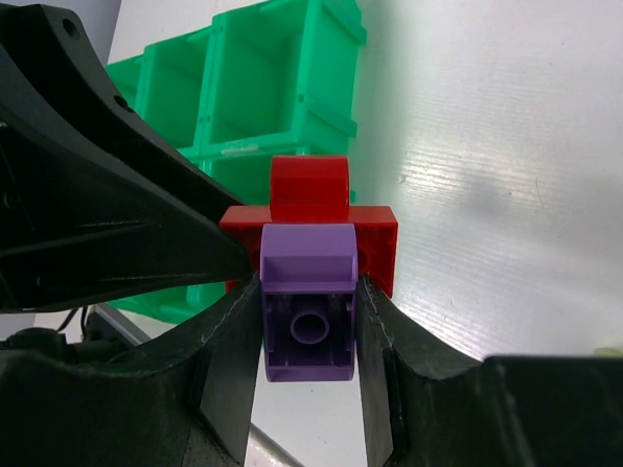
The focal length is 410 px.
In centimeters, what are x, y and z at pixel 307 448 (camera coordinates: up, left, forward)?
(-20.1, 0.3, 38.1)

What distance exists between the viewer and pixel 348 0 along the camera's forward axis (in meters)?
0.36

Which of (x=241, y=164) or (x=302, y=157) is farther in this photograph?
(x=241, y=164)

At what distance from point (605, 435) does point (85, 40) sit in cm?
20.3

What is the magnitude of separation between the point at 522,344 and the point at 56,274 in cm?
27.6

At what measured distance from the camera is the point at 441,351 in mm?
77

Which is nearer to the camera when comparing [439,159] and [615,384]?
[615,384]

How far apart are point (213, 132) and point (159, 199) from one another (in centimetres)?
25.6

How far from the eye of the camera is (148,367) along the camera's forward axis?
6.7 centimetres

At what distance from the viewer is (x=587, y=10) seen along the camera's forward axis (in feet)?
0.88

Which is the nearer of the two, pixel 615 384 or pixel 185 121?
pixel 615 384

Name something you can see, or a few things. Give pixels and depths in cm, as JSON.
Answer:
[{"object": "purple lego", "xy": [308, 296], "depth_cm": 14.4}]

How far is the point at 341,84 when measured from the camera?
359 mm

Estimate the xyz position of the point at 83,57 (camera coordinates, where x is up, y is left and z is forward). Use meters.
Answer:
(0.069, 0.090, 0.162)

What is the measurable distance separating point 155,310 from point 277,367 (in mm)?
367

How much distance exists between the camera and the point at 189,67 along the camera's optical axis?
0.49 metres

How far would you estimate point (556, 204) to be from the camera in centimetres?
27.1

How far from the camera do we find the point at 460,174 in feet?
1.03
